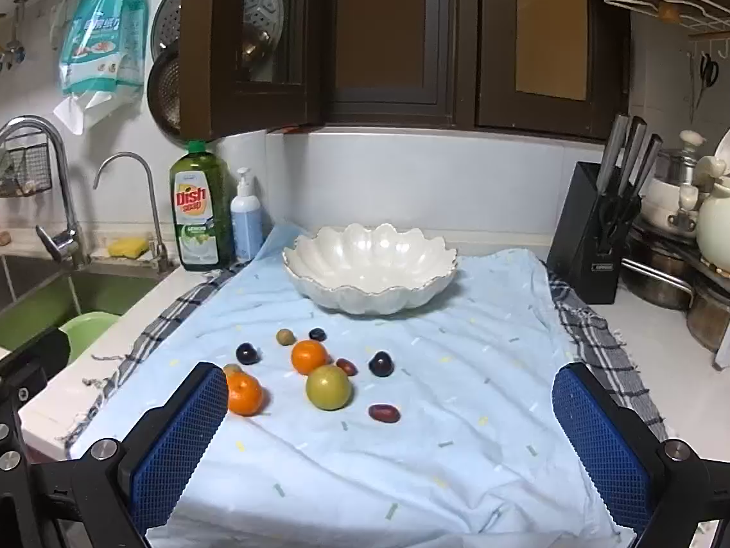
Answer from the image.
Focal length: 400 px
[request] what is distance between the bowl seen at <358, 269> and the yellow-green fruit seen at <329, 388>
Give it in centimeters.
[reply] About 35.5 centimeters
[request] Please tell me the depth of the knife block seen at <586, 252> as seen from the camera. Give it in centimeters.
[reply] About 60.8 centimeters
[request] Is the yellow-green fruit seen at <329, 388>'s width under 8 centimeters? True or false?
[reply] True
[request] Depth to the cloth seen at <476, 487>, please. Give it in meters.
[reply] About 0.293 meters
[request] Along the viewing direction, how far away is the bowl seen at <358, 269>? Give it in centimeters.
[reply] About 73.0 centimeters
